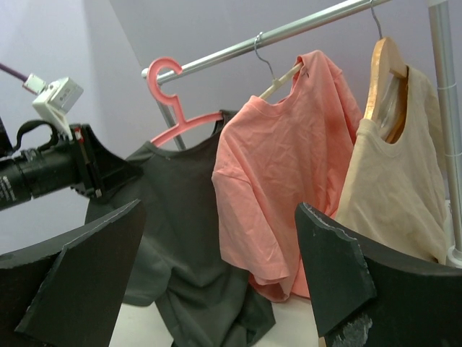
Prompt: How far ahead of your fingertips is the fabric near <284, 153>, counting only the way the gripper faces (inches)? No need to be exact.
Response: Roughly 11 inches.

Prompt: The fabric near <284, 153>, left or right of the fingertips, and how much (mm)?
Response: Around 105 millimeters right.

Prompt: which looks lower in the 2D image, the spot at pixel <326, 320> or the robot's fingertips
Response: In the 2D image, the spot at pixel <326, 320> appears lower than the robot's fingertips.

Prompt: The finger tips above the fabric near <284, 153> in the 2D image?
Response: No.

